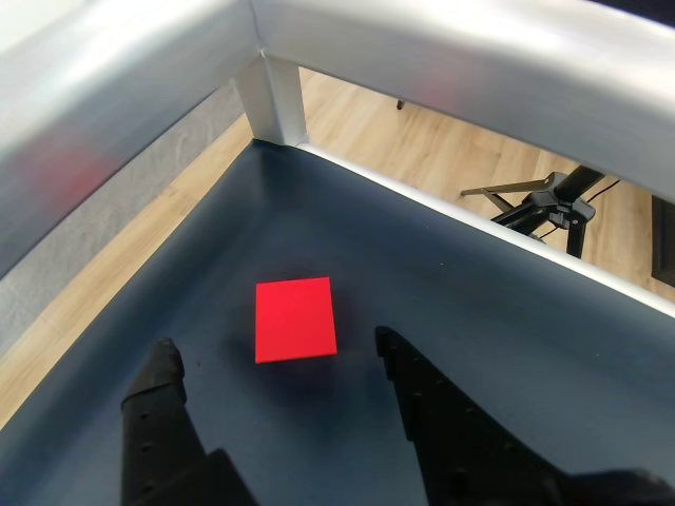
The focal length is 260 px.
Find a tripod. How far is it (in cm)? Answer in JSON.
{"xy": [554, 200], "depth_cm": 40.1}
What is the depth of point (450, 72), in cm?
8.4
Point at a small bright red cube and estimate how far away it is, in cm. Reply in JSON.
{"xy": [293, 310], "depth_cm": 10.1}
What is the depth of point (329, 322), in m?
0.099
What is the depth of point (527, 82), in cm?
7.6
